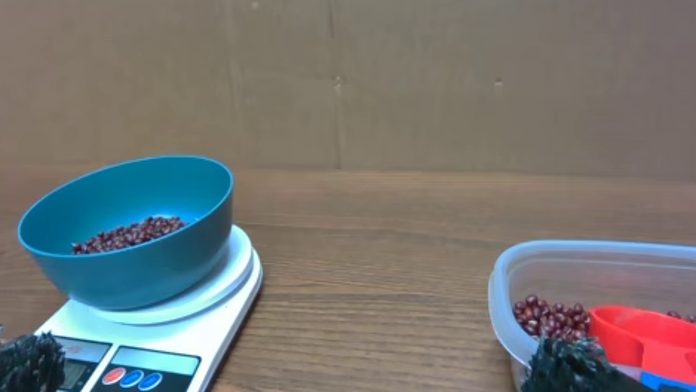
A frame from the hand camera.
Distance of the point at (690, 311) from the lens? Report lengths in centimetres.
32.6cm
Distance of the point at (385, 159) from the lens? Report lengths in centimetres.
63.7cm
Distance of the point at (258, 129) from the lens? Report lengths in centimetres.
65.7cm
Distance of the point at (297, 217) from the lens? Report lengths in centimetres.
54.0cm
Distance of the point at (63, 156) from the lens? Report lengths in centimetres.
75.0cm
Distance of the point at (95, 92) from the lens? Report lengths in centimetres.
68.5cm
